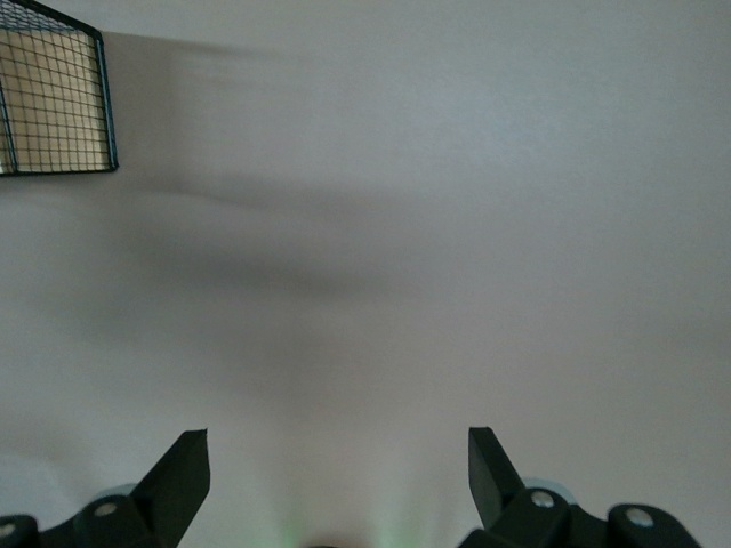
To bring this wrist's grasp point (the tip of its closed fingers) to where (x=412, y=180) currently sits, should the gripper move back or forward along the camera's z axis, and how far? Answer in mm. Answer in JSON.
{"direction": "forward", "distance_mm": 350}

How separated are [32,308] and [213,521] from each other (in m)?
0.406

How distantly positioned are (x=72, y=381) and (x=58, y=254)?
0.620 ft

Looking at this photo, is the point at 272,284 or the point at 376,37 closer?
the point at 376,37

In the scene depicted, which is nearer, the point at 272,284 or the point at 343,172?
the point at 343,172

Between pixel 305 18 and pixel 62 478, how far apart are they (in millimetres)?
747

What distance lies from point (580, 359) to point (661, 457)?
0.600 ft

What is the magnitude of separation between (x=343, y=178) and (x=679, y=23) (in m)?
0.383

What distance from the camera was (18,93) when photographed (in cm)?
40.1

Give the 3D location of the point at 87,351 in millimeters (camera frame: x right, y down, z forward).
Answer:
(-393, 105, 613)

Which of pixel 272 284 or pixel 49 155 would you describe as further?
pixel 272 284

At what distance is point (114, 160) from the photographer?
535 mm

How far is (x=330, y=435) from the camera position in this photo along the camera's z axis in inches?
24.17

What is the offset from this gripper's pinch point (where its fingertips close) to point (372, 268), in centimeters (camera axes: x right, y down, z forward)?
(1.7, -6.8, 38.2)

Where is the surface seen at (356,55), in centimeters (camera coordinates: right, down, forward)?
(-1.2, -24.3, 48.4)

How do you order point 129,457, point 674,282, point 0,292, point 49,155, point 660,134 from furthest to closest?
point 129,457, point 0,292, point 674,282, point 660,134, point 49,155

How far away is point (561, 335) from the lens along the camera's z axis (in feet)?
1.793

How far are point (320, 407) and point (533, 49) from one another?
1.654 ft

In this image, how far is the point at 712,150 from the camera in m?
0.477

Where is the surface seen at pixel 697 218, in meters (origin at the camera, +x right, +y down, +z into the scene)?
(0.374, -0.065, 0.497)

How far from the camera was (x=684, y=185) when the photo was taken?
19.25 inches

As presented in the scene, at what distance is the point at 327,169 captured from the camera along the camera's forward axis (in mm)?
520

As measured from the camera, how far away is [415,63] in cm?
48.1

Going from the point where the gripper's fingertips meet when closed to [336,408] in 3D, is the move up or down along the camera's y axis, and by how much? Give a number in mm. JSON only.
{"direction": "down", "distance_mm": 121}

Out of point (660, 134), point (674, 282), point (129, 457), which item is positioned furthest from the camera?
point (129, 457)

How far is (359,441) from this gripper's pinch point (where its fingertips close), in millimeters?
480

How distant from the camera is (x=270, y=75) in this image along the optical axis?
0.498 metres
